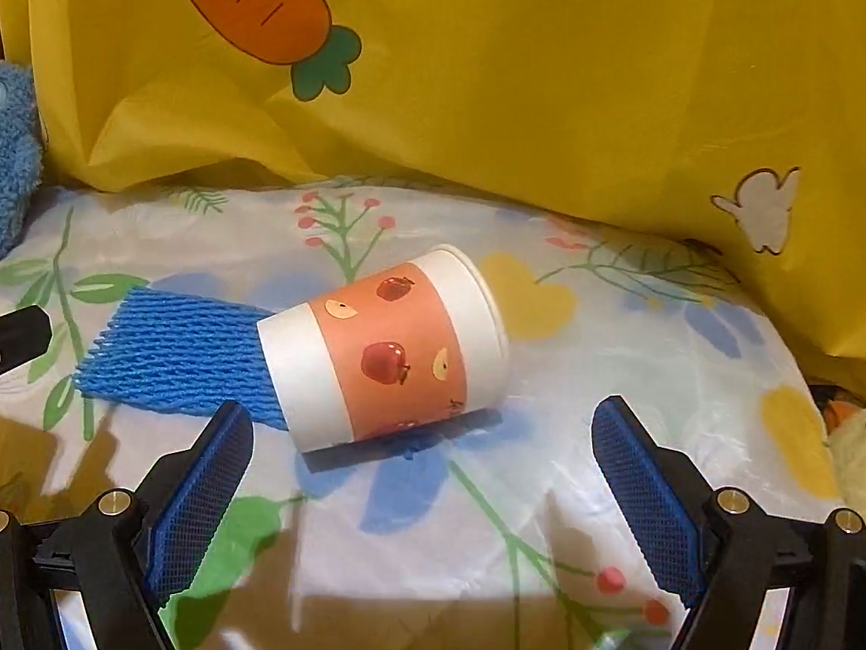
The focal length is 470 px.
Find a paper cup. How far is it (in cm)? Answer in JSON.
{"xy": [386, 349], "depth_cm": 15.4}
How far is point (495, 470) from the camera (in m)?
0.176
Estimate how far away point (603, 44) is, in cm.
18.9
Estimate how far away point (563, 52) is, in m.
0.204
